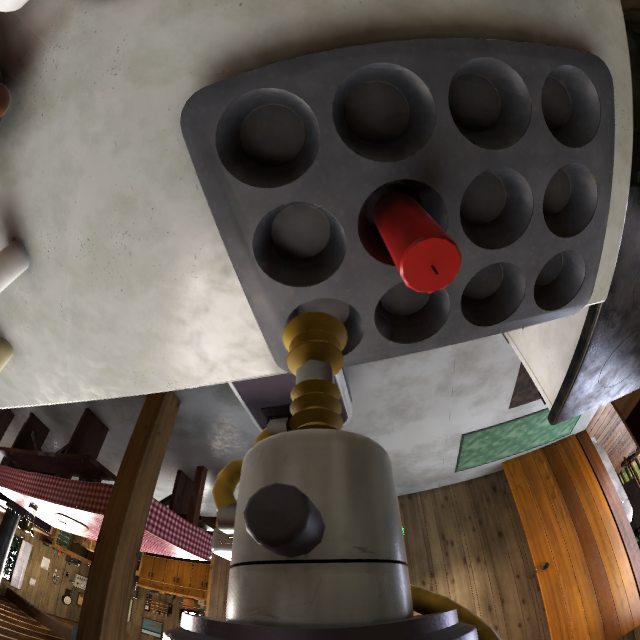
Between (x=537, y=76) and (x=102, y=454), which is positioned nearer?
(x=537, y=76)

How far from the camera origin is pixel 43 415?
2005 mm

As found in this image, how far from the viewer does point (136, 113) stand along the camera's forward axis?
0.628ft

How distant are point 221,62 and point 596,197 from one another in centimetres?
33.3

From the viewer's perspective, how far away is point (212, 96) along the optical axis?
0.167m

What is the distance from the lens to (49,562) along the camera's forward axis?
12.870ft

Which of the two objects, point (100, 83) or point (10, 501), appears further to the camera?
point (10, 501)

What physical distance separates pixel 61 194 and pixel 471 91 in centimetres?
36.8

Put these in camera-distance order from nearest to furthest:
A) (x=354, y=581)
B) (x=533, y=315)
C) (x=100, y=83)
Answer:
(x=354, y=581)
(x=100, y=83)
(x=533, y=315)

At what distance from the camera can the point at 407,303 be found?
306mm

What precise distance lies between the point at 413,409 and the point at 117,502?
170.1 cm

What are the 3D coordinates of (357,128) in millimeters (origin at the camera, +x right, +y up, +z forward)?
(28, 142, 210)

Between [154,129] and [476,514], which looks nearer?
[154,129]

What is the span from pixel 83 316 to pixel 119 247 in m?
0.117

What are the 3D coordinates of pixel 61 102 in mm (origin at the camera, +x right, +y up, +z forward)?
(-224, 189, 171)

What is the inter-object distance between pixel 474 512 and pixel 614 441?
2.375 meters

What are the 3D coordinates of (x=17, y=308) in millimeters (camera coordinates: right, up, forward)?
(-401, 15, 296)

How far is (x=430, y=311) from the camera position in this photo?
300mm

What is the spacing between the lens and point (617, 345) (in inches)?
19.78

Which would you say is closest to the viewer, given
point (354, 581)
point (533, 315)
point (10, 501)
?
point (354, 581)

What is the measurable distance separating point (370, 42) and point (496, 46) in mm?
90

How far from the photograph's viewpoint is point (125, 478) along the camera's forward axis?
4.016 feet

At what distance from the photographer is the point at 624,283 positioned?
407mm
